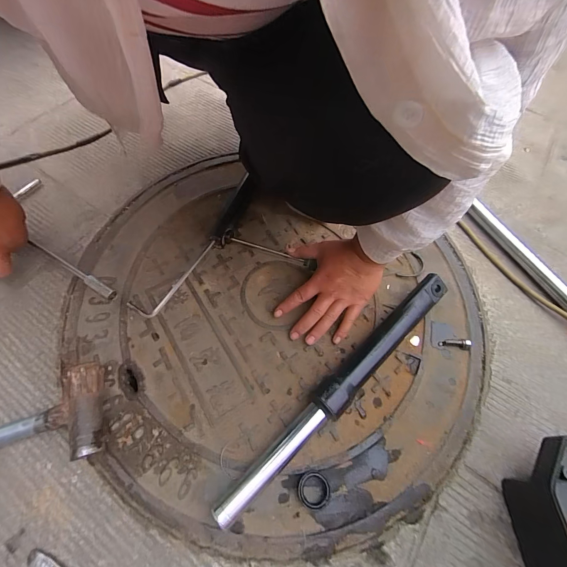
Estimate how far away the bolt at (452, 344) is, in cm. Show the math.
Edges: (437, 342), (471, 346)
Physical size ≈ 4.9 cm
Size in pixels = √((471 - 437)² + (346 - 342)²) = 34 px
Focal length ≈ 320 px
Depth = focal length · physical size / size in pixels = 320 · 4.9 / 34 = 46.1 cm
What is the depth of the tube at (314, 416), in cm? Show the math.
Edges: (437, 275), (219, 528)
Physical size ≈ 42.4 cm
Size in pixels = √((437 - 219)² + (528 - 275)²) = 334 px
Depth = focal length · physical size / size in pixels = 320 · 42.4 / 334 = 40.6 cm
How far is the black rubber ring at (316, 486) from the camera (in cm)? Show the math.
Edges: (313, 470), (313, 510)
Physical size ≈ 4.4 cm
Size in pixels = 510 - 470 = 40 px
Depth = focal length · physical size / size in pixels = 320 · 4.4 / 40 = 35.2 cm
